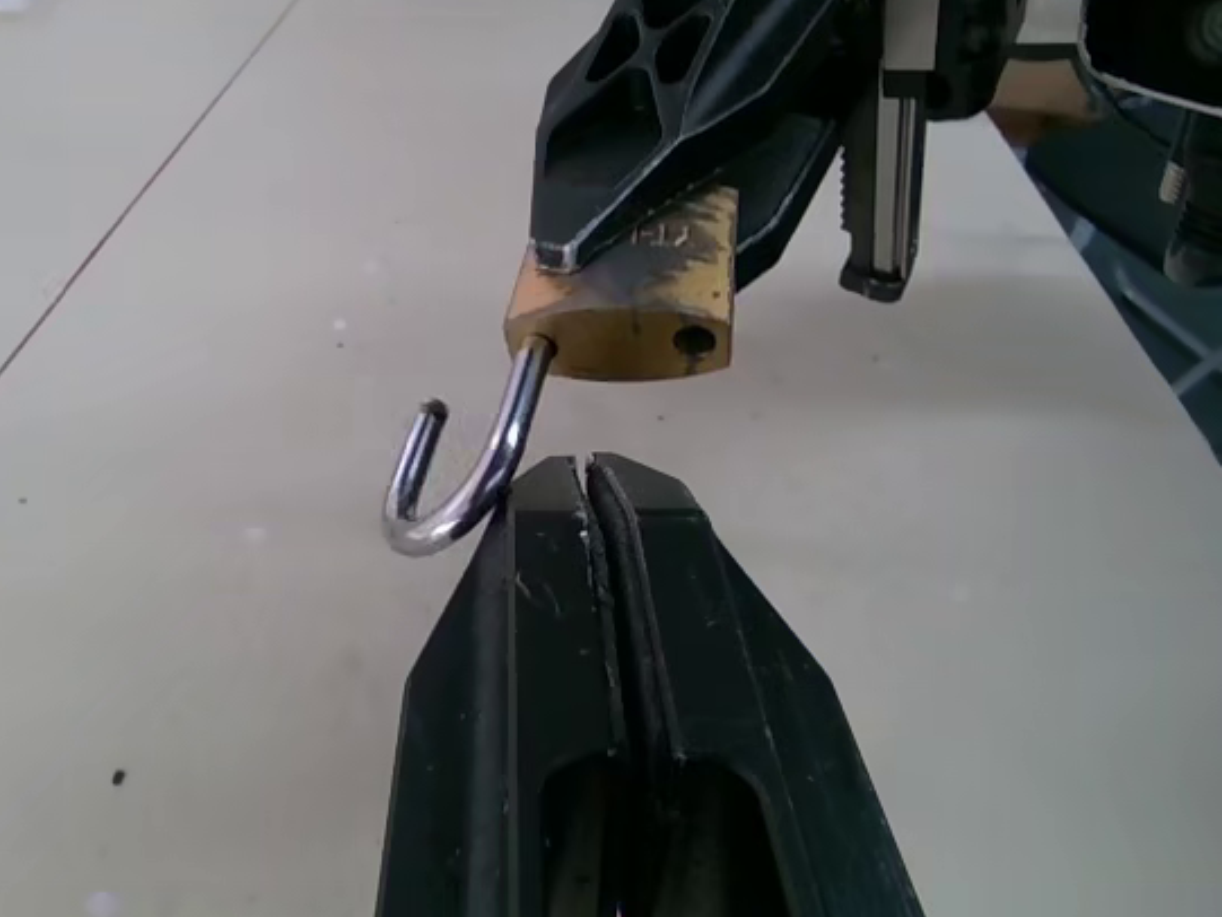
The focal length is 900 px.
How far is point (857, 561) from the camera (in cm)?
23.9
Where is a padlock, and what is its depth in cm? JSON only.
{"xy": [631, 294], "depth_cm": 9.7}
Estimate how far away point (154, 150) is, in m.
0.382
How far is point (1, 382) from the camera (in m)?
0.273
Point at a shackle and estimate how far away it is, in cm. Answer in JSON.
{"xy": [504, 441], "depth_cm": 9.2}
